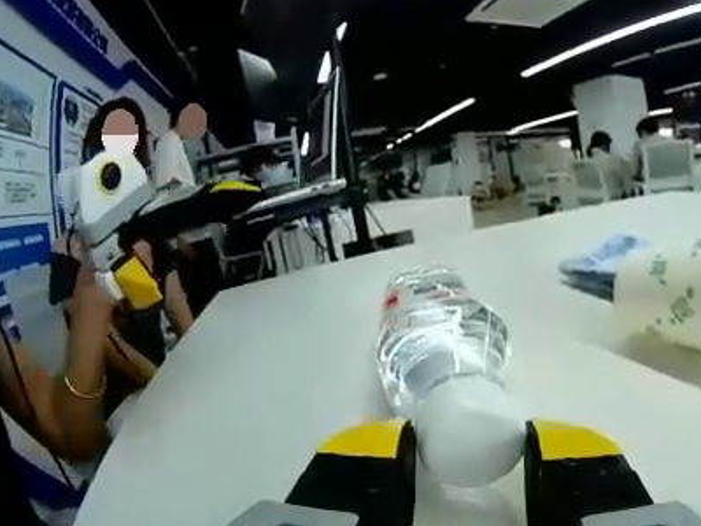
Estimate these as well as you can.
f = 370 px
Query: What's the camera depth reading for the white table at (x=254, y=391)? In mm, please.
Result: 248
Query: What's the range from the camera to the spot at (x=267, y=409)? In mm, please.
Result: 220
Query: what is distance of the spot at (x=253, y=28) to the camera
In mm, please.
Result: 1018
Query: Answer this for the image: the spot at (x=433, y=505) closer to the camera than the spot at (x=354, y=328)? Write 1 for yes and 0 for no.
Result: 1
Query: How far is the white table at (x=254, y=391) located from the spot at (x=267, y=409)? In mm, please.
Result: 31
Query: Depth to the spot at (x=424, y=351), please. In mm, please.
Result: 138
